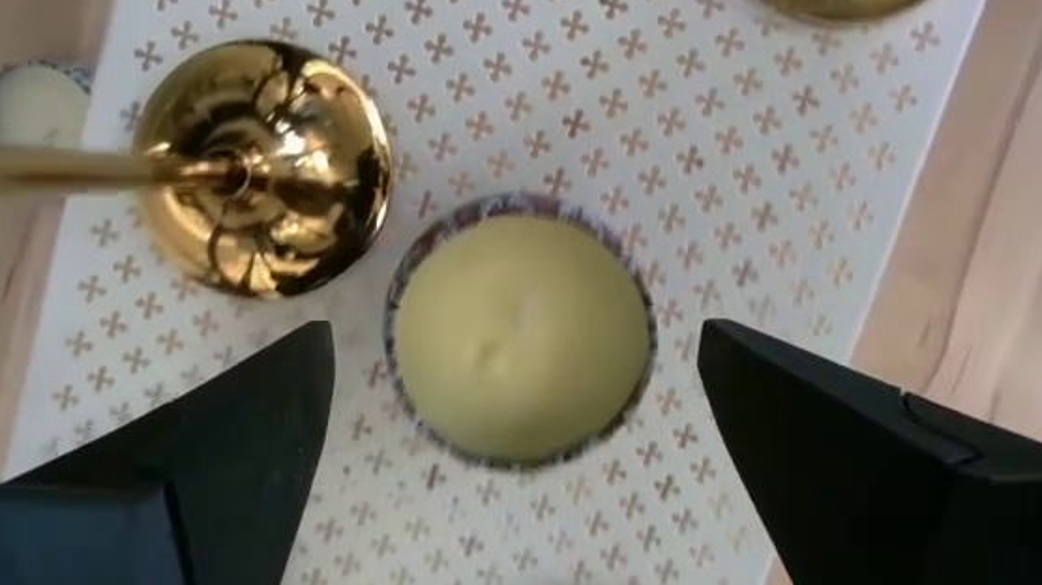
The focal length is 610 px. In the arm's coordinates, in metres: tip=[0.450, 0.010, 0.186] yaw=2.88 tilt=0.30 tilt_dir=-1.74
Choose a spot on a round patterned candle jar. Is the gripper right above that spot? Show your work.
Round patterned candle jar: at (521, 330)
Going straight down, the gripper lands at: (528, 336)
Offset right in the image ≈ -0.001 m
Offset up in the image ≈ 0.001 m
Image right, in the arm's axes = (cos(yaw), sin(yaw)) = (cos(2.88), sin(2.88)) = (-0.966, 0.259)
Image up, in the arm's axes = (-sin(yaw), cos(yaw)) = (-0.259, -0.966)
Move = offset right × image right + offset up × image up = -0.001 × (-0.966, 0.259) + 0.001 × (-0.259, -0.966) = (0.001, -0.001) m
New position = tip + move = (0.450, 0.010) + (0.001, -0.001) = (0.451, 0.009) m
Distance to move = √(0.001² + (-0.001)²) = 0.001 m
Lined up (within 0.02 m)? 0.001 < 0.02, so yes
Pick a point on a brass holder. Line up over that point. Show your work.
Brass holder: at (259, 160)
Going straight down, the gripper lands at: (528, 336)
Offset right in the image ≈ -0.062 m
Offset up in the image ≈ 0.039 m
Image right, in the arm's axes = (cos(yaw), sin(yaw)) = (cos(2.88), sin(2.88)) = (-0.966, 0.259)
Image up, in the arm's axes = (-sin(yaw), cos(yaw)) = (-0.259, -0.966)
Move = offset right × image right + offset up × image up = -0.062 × (-0.966, 0.259) + 0.039 × (-0.259, -0.966) = (0.050, -0.054) m
New position = tip + move = (0.450, 0.010) + (0.050, -0.054) = (0.500, -0.044) m
Distance to move = √(0.050² + (-0.054)²) = 0.074 m
Already lined up (within 0.02 m)? 0.074 ≥ 0.02, so no
